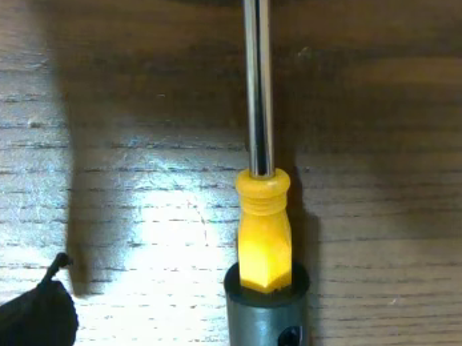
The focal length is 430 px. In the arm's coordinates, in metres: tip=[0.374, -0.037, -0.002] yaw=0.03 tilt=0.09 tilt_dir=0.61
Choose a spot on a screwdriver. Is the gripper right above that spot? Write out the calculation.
Screwdriver: at (268, 281)
Going straight down, the gripper lands at: (276, 317)
Error right in the picture ≈ -0.002 m
Error up in the picture ≈ 0.013 m
Picture right, in the arm's axes = (cos(yaw), sin(yaw)) = (cos(0.03), sin(0.03)) = (1.000, 0.030)
Picture up, in the arm's axes = (-sin(yaw), cos(yaw)) = (-0.030, 1.000)
Move = error right · picture right + error up · picture up = -0.002 · (1.000, 0.030) + 0.013 · (-0.030, 1.000) = (-0.002, 0.013) m
Target = tip + move = (0.374, -0.037) + (-0.002, 0.013) = (0.372, -0.024) m
Length of the move = √((-0.002)² + 0.013²) = 0.013 m
Lined up (within 0.02 m)? 0.013 < 0.02, so yes
